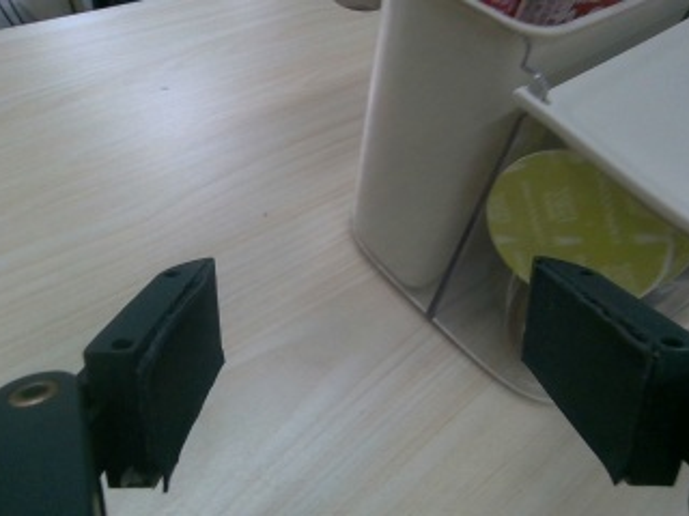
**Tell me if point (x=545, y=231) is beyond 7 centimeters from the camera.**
Yes

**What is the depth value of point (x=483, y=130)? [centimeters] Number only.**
14.8

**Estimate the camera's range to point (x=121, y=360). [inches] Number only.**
2.5

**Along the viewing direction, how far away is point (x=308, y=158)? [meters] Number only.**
0.290

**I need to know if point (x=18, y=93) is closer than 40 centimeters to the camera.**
Yes

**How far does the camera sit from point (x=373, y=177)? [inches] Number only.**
8.2

